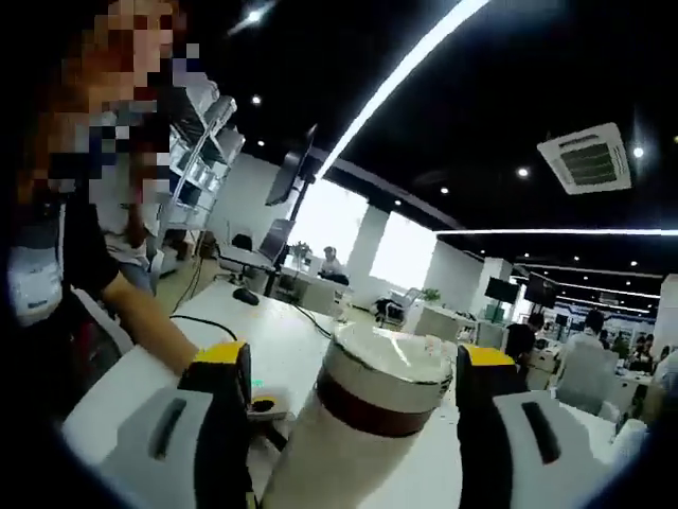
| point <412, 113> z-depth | 232.7cm |
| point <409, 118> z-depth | 243.0cm |
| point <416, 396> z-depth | 7.1cm |
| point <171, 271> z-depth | 223.1cm |
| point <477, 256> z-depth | 554.2cm |
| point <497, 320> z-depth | 288.3cm |
